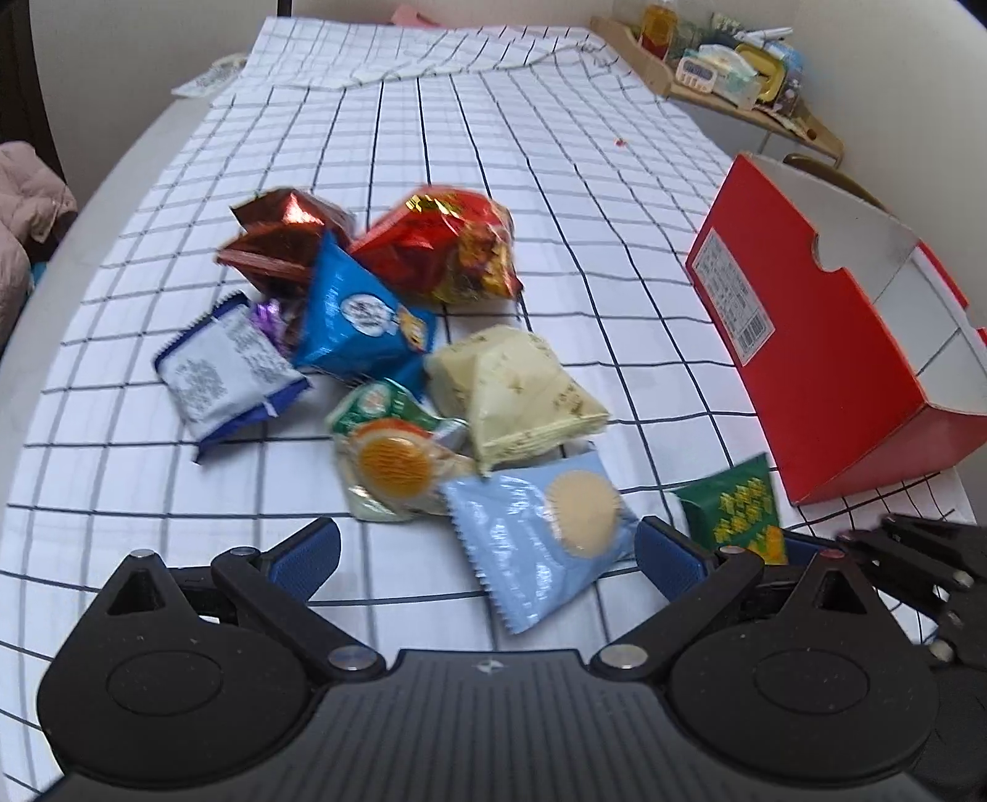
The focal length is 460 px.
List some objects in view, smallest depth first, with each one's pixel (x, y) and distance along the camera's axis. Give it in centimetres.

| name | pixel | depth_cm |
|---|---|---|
| green snack packet | [736, 505] | 15.1 |
| light blue snack packet | [535, 538] | 16.5 |
| blue candy wrapper | [355, 328] | 17.9 |
| green snack packet | [378, 400] | 18.1 |
| clear green candy packet | [369, 403] | 18.2 |
| cream candy wrapper | [517, 400] | 18.5 |
| blue candy wrapper | [223, 375] | 19.3 |
| red gold candy wrapper | [445, 244] | 21.6 |
| brown foil candy wrapper | [277, 252] | 22.0 |
| purple candy wrapper | [266, 316] | 22.7 |
| wooden tray | [656, 74] | 62.5 |

